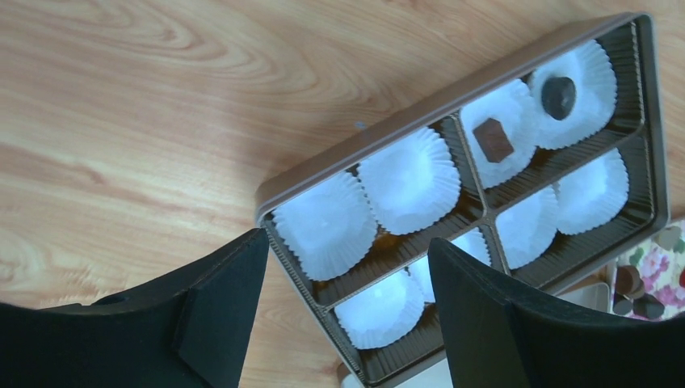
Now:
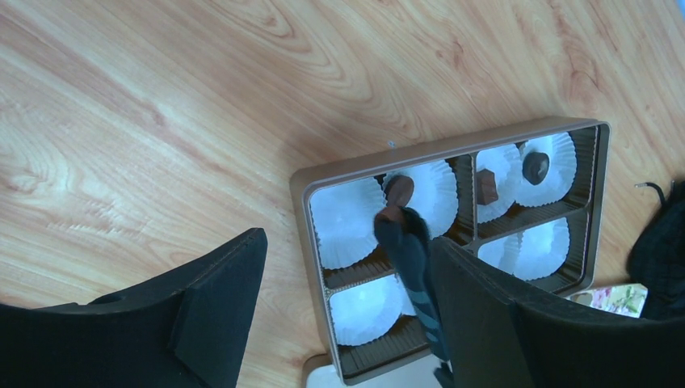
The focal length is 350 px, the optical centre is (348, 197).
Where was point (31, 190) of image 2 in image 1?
[11, 277]
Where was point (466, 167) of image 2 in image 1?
[453, 130]
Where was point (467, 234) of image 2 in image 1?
[476, 207]
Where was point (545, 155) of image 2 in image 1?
[567, 79]
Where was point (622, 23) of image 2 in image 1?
out of view
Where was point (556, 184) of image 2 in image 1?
[595, 109]
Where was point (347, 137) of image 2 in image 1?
[304, 133]
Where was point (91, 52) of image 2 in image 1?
[2, 132]
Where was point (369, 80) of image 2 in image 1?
[308, 61]
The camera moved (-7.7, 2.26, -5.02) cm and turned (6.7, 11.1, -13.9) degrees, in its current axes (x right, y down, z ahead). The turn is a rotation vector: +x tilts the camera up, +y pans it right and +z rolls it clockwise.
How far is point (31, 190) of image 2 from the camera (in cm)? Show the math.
In image 1: (11, 277)
Lens distortion: small
Without the rotation = (11, 277) rotated by (-6.7, -11.1, 13.9) degrees = (-183, 229)
Disparity in x = -183 - 31 = -214 px
Pixels from centre = -183 - 348 = -531 px
Depth = (focal length * move right - pixels from centre * move ahead) / disparity = (350 * (-7.7) - (-531) * (-5.02)) / (-214) = (-2695 - 2665.62) / (-214) = -5360.62 / (-214) = 25.0 cm
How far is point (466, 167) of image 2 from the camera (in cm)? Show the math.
In image 1: (453, 130)
Lens distortion: small
Without the rotation = (453, 130) rotated by (-6.7, -11.1, 13.9) degrees = (389, 191)
Disparity in x = 389 - 466 = -77 px
Pixels from centre = 389 - 348 = 41 px
Depth = (focal length * move right - pixels from centre * move ahead) / disparity = (350 * (-7.7) - 41 * (-5.02)) / (-77) = (-2695 - (-205.82)) / (-77) = -2489.18 / (-77) = 32.3 cm
